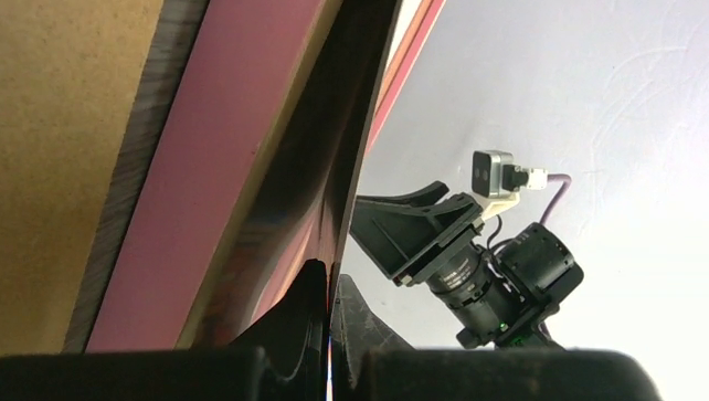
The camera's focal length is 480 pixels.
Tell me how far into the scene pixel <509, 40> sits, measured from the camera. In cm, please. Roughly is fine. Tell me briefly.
Estimated at 58 centimeters.
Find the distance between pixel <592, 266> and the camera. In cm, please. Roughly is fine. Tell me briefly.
65 centimeters from the camera.
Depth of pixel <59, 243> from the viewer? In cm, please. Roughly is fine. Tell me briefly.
Looks like 8 centimeters.
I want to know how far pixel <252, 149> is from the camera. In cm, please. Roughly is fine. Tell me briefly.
The camera is 10 centimeters from pixel <252, 149>.
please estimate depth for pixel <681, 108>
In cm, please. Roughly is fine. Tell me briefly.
That's 57 centimeters.
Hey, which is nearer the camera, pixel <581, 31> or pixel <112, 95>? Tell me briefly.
Pixel <112, 95> is closer to the camera.
